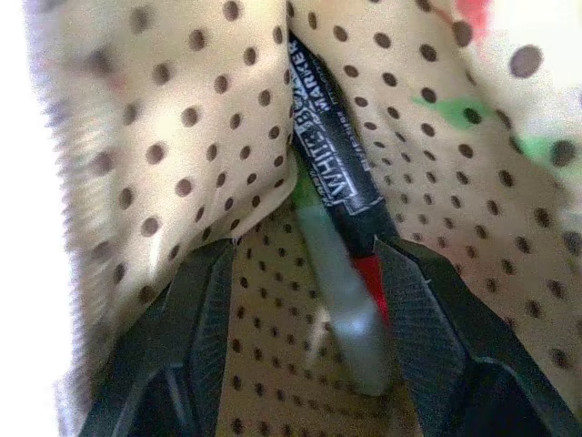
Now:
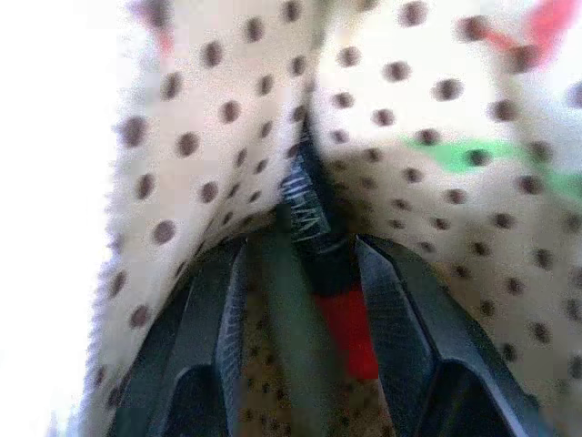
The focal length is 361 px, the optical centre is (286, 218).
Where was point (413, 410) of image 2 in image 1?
on the gripper
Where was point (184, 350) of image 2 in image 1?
on the gripper
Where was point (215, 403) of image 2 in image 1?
on the gripper
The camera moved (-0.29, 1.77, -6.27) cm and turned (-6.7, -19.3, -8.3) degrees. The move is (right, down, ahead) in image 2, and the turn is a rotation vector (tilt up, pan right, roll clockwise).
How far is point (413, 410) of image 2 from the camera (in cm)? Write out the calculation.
In image 1: it moves with the camera, so can't triangulate
Depth by eye ~ 6.5 cm
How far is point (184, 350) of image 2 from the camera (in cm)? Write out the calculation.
In image 1: it moves with the camera, so can't triangulate
Depth by eye ~ 5.9 cm
